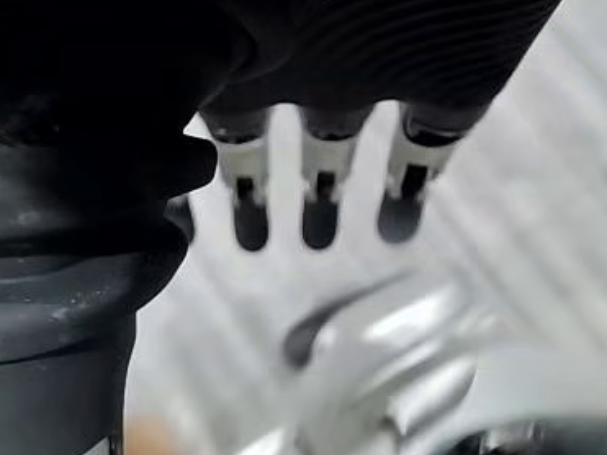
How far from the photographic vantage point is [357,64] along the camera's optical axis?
0.233 ft

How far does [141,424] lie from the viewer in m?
0.58

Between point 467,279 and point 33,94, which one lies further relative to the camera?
point 467,279

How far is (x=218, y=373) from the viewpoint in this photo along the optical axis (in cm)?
58.6

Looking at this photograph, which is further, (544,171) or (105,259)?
(544,171)

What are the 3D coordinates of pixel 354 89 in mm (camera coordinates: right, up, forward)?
(7, 20, 78)

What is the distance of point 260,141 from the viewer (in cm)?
12.2

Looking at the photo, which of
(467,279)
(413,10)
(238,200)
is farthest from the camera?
(467,279)

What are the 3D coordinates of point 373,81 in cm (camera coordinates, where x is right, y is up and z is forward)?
(1.0, 2.1, 7.6)

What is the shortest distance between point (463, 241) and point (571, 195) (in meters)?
0.12

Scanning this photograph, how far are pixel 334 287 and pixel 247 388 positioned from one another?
0.16 meters

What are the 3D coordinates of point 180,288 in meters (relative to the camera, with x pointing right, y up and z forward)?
(-0.154, -0.077, 0.611)

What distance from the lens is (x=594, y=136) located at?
612 mm

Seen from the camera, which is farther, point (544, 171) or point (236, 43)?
point (544, 171)

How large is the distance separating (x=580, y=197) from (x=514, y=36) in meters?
0.59

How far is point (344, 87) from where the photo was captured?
7.7cm

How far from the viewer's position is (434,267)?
0.59 meters

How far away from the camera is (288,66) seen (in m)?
0.07

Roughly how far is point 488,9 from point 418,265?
0.55 m

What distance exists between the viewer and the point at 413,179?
0.490 feet

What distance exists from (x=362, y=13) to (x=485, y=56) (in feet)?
0.08

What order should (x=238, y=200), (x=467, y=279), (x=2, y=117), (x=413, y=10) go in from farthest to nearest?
(x=467, y=279)
(x=238, y=200)
(x=413, y=10)
(x=2, y=117)

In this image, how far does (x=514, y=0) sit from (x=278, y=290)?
0.55 m
